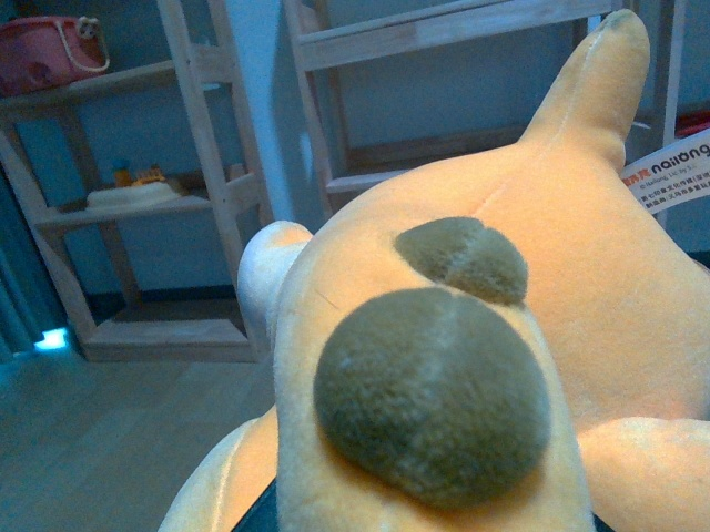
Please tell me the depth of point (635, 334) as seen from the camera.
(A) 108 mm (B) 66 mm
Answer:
A
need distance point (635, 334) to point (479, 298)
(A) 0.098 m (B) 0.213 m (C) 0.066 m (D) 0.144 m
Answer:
C
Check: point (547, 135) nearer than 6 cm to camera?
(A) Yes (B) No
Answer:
B
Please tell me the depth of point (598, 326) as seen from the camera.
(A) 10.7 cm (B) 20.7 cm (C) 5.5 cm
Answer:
A
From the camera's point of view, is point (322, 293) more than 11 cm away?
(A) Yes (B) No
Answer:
B
